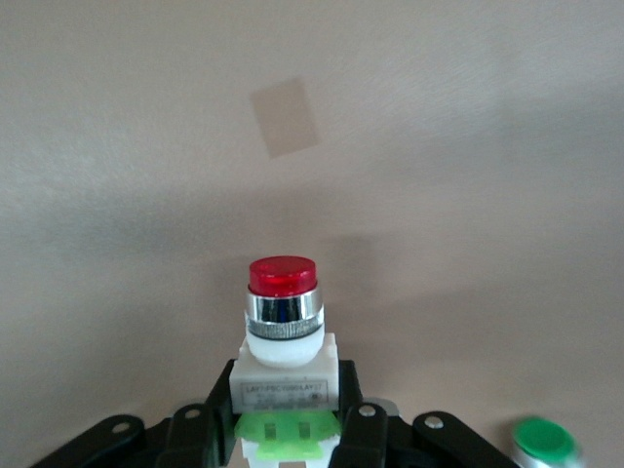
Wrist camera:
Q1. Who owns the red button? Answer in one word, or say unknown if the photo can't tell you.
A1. Unknown

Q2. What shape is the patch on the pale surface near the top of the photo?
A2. The patch is roughly a rectangle.

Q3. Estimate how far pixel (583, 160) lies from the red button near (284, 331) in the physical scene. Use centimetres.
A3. 14.0 centimetres

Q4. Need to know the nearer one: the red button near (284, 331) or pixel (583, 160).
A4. the red button near (284, 331)

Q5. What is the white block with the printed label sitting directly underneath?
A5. It is under the red button with the shiny metal collar.

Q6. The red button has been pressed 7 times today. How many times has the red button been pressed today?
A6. 7 times

